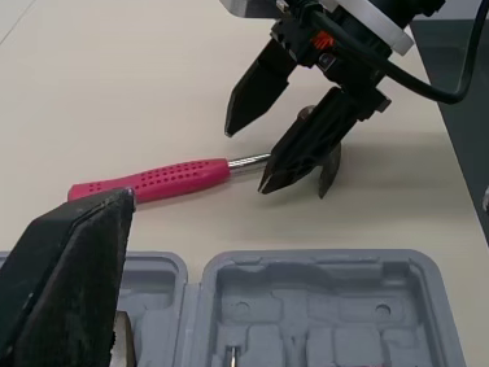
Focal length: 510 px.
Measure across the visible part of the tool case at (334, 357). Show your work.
True span ≈ 14.4 cm
Opposite edges: (138, 357), (462, 357)
Span in the image = 462 - 138 = 324 px
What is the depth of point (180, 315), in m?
0.243
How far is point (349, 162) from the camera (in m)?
0.344
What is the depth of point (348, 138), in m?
0.362
